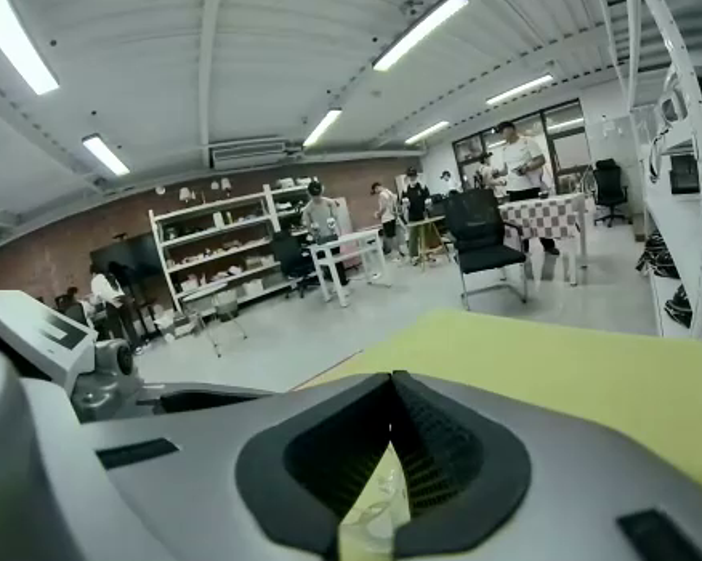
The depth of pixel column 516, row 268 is seven feet.
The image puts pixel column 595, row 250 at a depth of six feet.
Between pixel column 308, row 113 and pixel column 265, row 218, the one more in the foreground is pixel column 308, row 113.
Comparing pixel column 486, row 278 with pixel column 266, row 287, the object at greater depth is pixel column 266, row 287.
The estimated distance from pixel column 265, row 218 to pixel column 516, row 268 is thirteen feet.
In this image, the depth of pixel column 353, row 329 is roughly seven feet.
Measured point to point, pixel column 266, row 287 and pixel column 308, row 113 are ten feet apart.
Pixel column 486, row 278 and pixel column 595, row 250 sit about five feet from each other.
